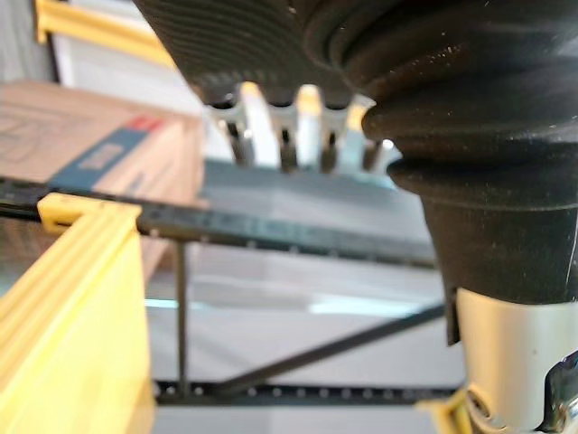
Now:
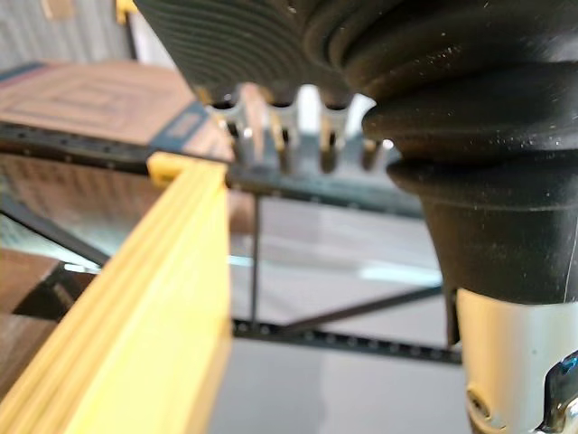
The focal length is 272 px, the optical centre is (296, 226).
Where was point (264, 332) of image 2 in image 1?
[196, 392]
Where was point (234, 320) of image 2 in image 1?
[157, 382]
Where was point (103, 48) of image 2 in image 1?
[17, 69]
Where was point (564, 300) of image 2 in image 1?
on the gripper
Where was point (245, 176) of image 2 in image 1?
[165, 220]
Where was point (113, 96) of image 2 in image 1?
[17, 121]
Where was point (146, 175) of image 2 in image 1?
[37, 220]
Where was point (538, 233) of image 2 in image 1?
on the gripper
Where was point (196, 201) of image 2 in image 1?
[95, 254]
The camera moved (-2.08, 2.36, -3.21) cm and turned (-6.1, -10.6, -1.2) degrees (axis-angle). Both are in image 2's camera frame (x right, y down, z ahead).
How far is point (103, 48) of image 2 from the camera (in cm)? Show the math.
In image 1: (17, 69)
Lens distortion: small
Corrected for the turn = (17, 69) rotated by (6.1, 10.6, 1.2) degrees = (94, 51)
Disparity in x = 94 - 103 = -9 px, too small to triangulate
Depth ≈ 100.5 cm
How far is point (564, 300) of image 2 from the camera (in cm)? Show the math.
In image 1: it moves with the camera, so can't triangulate
Depth ≈ 7.0 cm
